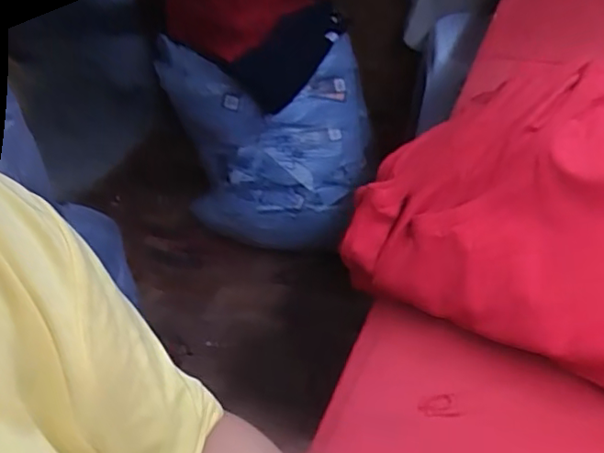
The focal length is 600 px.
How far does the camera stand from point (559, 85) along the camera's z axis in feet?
1.905

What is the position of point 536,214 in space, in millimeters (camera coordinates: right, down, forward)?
(203, -11, 520)

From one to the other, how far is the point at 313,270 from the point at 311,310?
4.96 inches

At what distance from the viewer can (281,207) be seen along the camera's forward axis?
1.677 m

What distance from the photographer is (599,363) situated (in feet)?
1.565

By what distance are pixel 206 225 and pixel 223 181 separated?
16.0 centimetres

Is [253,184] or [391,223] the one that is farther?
[253,184]

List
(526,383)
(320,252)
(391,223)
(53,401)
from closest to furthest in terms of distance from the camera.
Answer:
(53,401) < (526,383) < (391,223) < (320,252)

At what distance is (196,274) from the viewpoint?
5.557 feet

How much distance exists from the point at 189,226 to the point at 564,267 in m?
1.467

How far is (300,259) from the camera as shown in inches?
69.58

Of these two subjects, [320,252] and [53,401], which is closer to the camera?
[53,401]

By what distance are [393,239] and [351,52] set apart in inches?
46.06

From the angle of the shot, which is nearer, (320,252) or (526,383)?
(526,383)

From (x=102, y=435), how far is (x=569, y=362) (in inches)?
14.72

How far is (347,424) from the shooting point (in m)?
0.492

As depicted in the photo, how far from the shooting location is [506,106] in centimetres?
59.4

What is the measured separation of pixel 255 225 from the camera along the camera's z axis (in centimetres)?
174.1

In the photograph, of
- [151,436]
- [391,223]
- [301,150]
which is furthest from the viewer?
[301,150]

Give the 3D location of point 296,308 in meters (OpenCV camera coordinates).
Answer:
(-0.017, 0.231, 1.689)

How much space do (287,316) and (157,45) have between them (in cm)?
81.0

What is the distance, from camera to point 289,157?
1596 millimetres

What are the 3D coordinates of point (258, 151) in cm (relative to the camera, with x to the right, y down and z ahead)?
(-11.7, -20.1, 161.2)
